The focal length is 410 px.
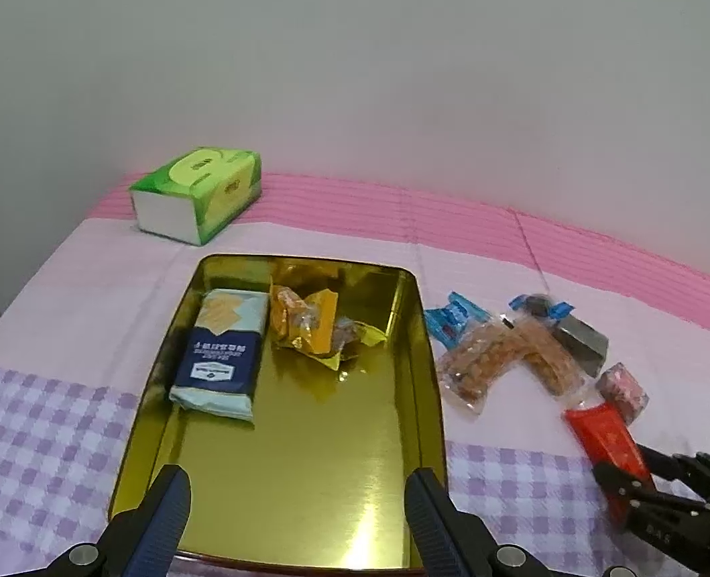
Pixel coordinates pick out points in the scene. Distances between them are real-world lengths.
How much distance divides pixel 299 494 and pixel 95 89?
0.598 m

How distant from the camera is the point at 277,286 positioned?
33.4 centimetres

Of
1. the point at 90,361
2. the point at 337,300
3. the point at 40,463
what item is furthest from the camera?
the point at 337,300

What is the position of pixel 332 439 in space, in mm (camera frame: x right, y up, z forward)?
(-14, -100, 261)

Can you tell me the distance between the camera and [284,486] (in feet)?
0.753

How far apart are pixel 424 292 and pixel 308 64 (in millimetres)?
322

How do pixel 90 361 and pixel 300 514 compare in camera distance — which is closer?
pixel 300 514

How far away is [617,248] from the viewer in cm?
56.5

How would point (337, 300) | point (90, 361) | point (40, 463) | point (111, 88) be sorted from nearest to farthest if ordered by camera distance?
point (40, 463)
point (90, 361)
point (337, 300)
point (111, 88)

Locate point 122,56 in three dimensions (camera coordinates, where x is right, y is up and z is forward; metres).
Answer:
(-0.298, 0.344, 0.444)

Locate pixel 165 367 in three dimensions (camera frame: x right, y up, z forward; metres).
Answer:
(-0.123, -0.049, 0.245)

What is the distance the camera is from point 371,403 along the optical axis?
28.8 centimetres

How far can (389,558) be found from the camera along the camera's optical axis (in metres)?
0.203

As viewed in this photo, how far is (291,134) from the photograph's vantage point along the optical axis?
53.5 centimetres

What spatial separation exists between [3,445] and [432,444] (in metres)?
0.307

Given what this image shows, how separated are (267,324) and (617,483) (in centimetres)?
30.0

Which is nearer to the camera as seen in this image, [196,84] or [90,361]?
[90,361]

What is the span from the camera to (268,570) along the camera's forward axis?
15.2 centimetres

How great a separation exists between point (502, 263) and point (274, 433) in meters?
0.330

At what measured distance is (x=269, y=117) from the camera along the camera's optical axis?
1.700 feet

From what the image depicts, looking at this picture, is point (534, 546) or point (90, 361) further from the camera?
point (90, 361)

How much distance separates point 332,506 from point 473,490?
0.314ft

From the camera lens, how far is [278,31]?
443 millimetres
